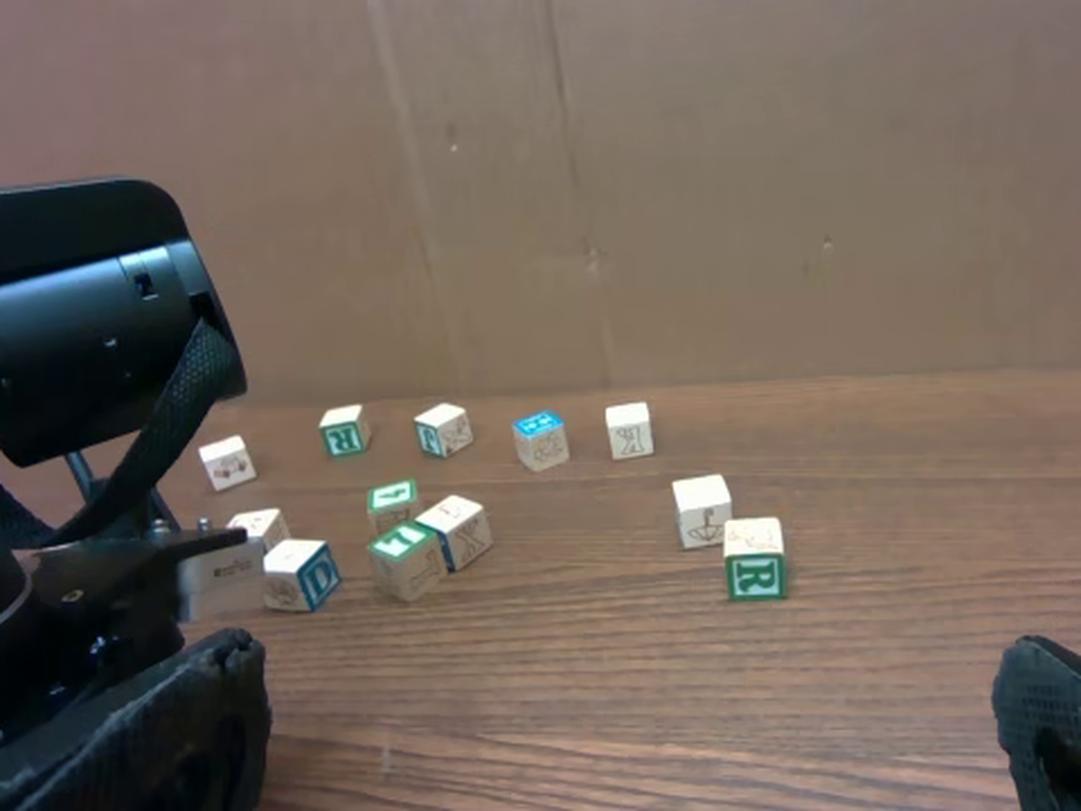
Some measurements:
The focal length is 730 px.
Operator: The teal-lettered cube at column 753, row 532 — how wide is it in reality?
Robot: Probably around 29 millimeters.
Operator: Please report the distance between the lens and the small white-sided wooden cube at column 703, row 496.
Robot: 419 millimeters.
Operator: Measure the straight-line distance from the small white-sided wooden cube at column 703, row 496 to the teal-lettered cube at column 753, row 532.
Robot: The distance is about 46 millimeters.
